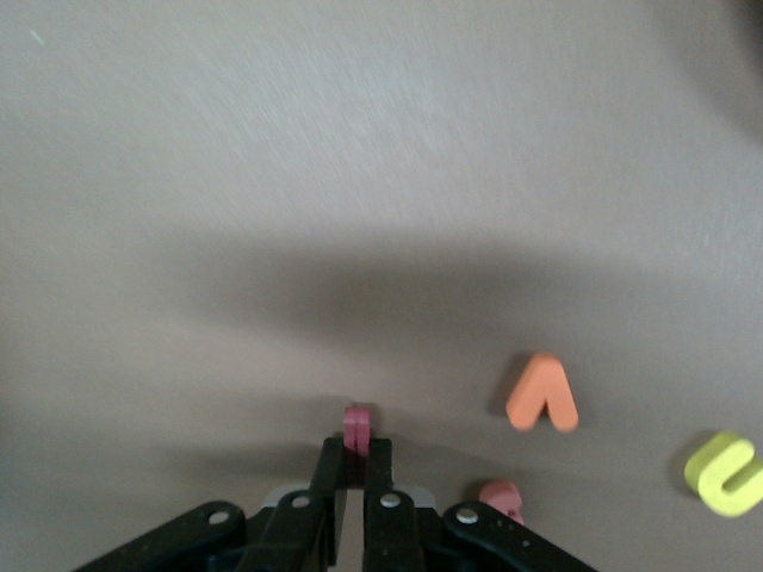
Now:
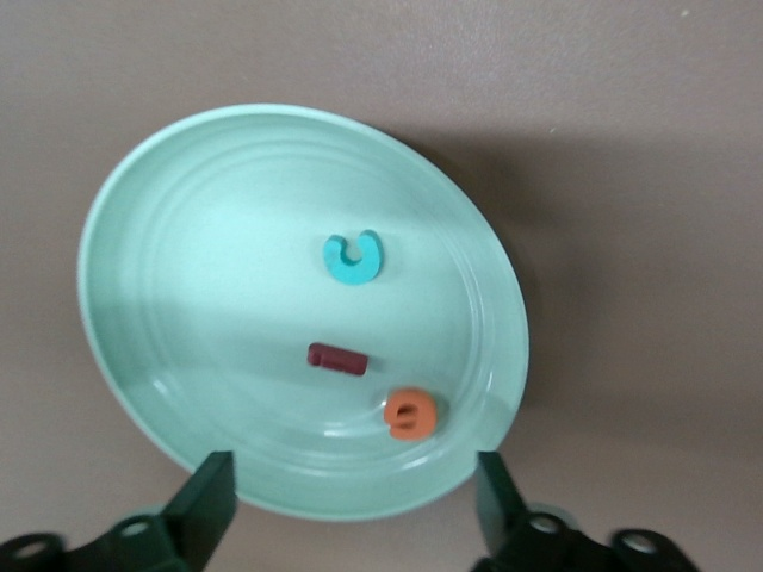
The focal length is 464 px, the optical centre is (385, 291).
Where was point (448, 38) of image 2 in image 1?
out of view
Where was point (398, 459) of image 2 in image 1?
out of view
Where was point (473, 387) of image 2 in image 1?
out of view
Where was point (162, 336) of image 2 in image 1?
out of view
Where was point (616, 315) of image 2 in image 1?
[17, 382]
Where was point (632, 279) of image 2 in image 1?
[28, 339]
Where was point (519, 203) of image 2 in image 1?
out of view
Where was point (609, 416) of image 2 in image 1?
[30, 516]
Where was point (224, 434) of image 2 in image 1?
out of view
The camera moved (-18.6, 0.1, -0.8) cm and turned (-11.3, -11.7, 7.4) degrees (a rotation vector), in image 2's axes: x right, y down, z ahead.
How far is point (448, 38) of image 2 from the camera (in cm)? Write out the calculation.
Same point in image 1: out of view, so can't triangulate
Depth by eye: about 16.4 cm
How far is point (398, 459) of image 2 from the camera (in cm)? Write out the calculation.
Same point in image 1: out of view, so can't triangulate
Depth by eye: about 22.5 cm
